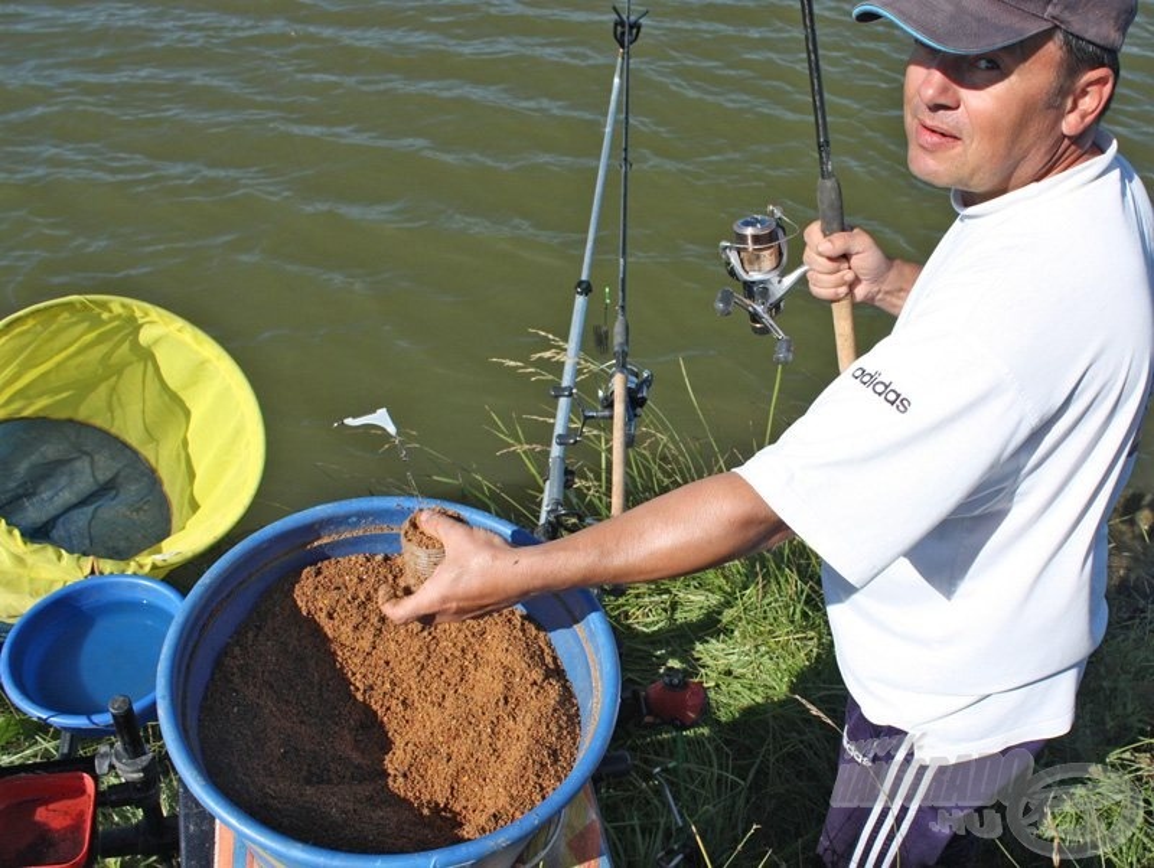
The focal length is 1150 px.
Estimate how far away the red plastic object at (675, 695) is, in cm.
288.7
